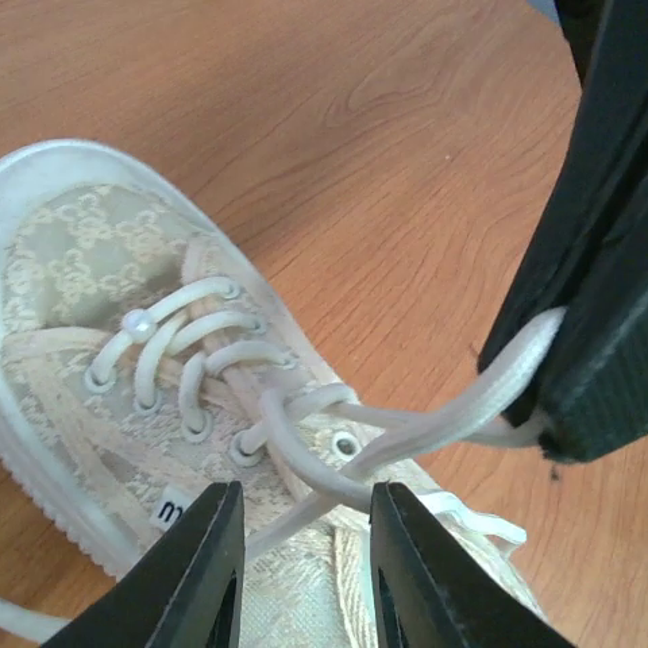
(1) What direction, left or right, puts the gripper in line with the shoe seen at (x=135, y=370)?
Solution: left
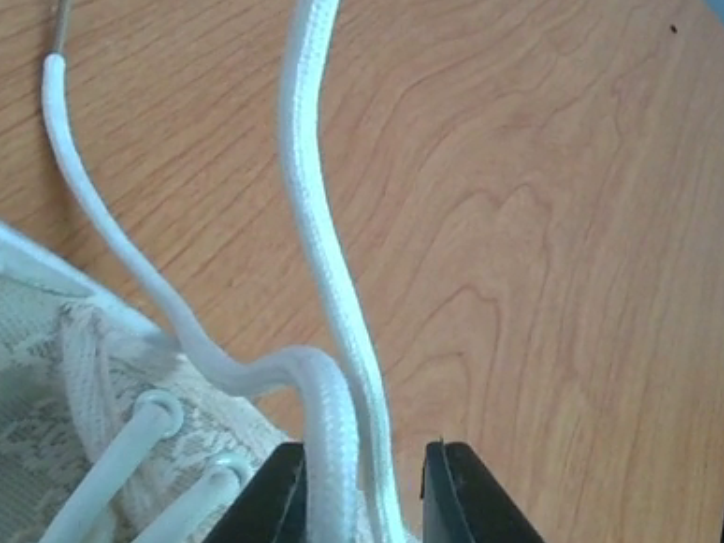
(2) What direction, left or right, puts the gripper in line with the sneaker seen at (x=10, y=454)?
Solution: left
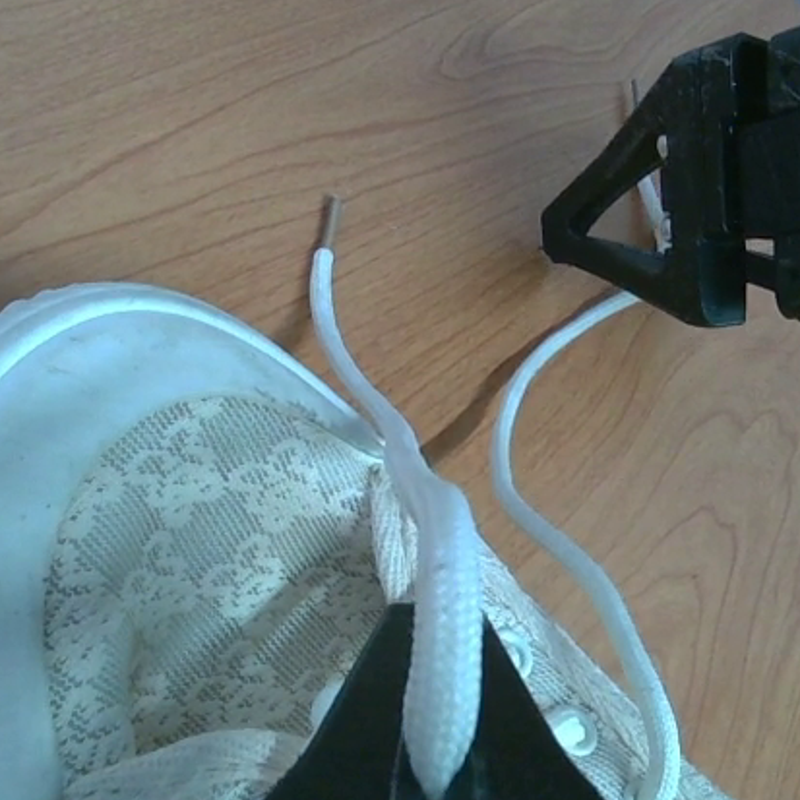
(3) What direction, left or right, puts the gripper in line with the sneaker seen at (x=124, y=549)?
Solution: left
